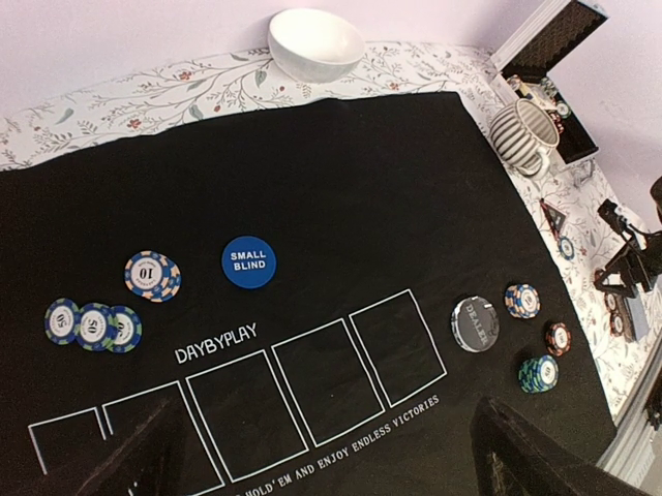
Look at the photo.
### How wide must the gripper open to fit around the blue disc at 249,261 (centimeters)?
4.9

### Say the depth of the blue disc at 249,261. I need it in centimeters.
30.7

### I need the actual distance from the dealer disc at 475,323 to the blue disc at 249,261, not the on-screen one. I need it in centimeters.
23.9

